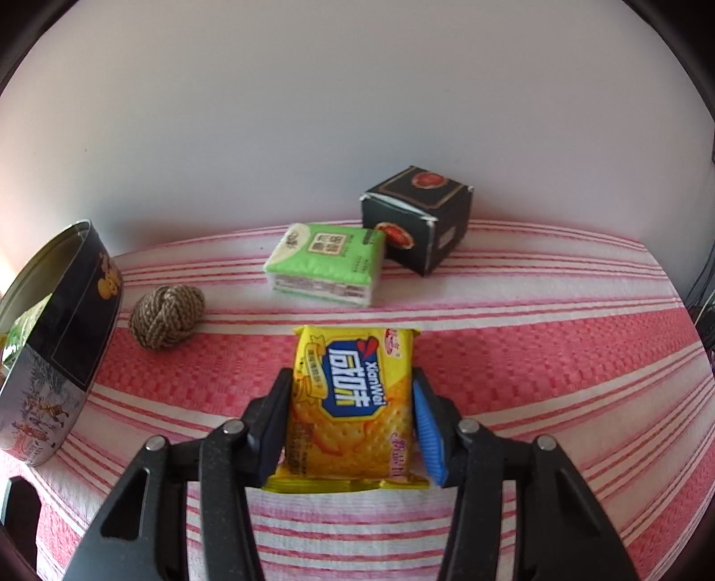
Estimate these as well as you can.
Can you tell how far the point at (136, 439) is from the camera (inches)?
5 inches

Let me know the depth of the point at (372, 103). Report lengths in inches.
7 inches

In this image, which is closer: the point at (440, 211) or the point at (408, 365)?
The point at (408, 365)

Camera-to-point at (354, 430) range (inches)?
4 inches

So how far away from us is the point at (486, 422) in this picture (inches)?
5 inches

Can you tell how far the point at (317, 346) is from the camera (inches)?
4 inches

